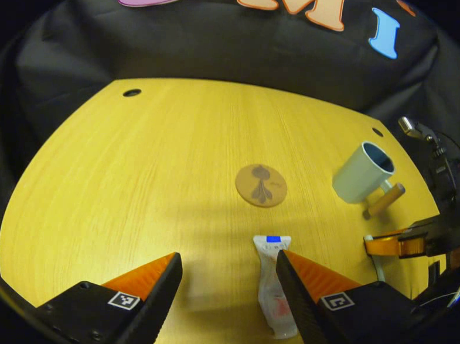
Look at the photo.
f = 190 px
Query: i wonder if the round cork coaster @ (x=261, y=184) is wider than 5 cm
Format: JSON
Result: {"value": true}
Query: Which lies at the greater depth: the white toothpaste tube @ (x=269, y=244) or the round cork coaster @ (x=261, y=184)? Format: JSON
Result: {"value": "round cork coaster"}
